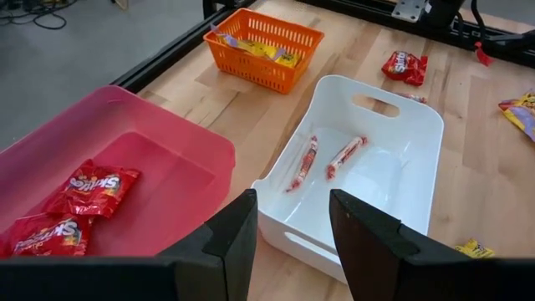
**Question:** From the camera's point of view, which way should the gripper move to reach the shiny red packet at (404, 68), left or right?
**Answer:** right

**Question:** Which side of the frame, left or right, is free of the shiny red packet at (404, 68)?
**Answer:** left

